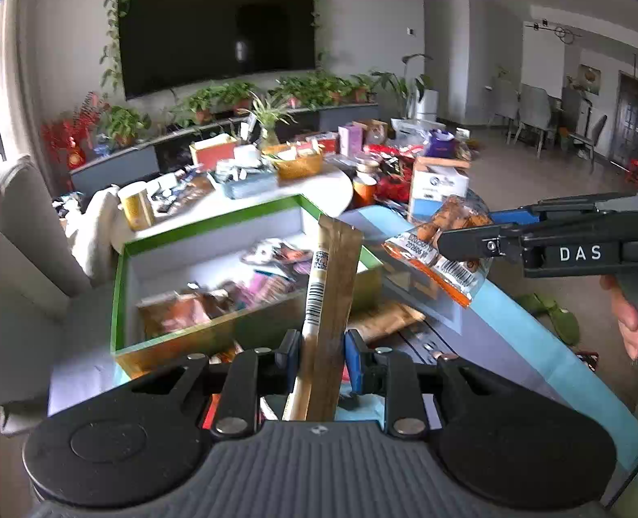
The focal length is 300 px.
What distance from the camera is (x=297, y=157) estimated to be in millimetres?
920

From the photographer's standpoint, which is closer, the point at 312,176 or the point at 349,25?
the point at 312,176

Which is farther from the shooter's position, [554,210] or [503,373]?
[503,373]

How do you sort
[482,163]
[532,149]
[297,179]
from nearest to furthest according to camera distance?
[297,179]
[482,163]
[532,149]

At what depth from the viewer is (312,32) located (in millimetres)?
2101

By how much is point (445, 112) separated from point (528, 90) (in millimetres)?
1331

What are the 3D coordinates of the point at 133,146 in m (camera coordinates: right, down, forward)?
(-1.341, -0.825, 1.789)

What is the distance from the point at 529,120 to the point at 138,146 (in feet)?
13.475

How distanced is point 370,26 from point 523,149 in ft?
8.331

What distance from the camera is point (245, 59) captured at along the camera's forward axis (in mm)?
1993

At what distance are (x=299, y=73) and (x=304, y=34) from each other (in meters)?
0.372

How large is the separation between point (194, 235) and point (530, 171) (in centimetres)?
335.0

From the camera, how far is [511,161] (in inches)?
107.45

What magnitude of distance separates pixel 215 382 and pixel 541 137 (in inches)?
170.66

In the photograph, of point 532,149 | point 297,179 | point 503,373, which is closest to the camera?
point 503,373

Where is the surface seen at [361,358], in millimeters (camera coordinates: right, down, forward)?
(16, 37, 108)

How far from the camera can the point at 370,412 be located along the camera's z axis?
24.3 centimetres

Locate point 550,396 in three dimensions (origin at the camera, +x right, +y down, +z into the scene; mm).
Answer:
(242, 142, 223)

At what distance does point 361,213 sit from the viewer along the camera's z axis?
1.777 feet

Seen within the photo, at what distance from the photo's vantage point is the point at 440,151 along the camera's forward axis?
2.365 metres

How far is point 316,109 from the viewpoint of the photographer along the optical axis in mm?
2312

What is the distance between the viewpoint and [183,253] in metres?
0.412

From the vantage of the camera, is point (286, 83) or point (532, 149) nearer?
point (286, 83)
